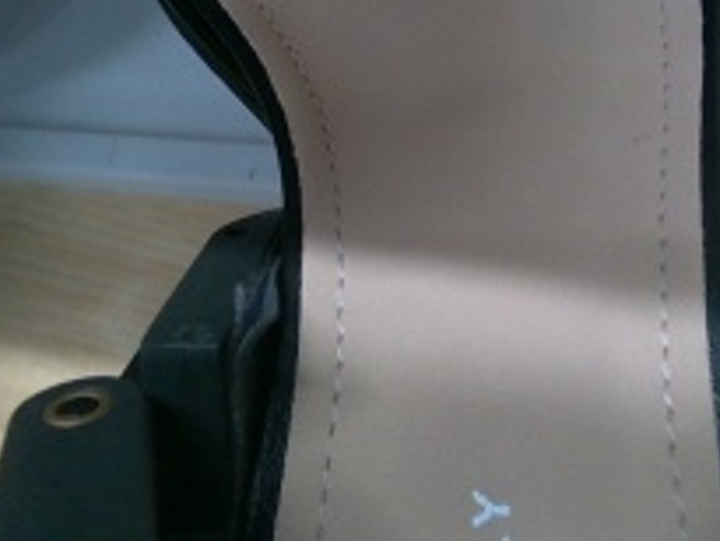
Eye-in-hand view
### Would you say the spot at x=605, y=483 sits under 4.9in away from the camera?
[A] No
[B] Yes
B

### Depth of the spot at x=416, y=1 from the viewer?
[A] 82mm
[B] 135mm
A

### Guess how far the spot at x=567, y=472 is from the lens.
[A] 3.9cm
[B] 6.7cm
B

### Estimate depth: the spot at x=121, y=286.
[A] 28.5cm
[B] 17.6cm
B

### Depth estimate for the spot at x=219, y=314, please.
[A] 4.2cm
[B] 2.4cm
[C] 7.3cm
C

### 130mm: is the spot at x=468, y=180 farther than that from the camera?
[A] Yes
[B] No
B

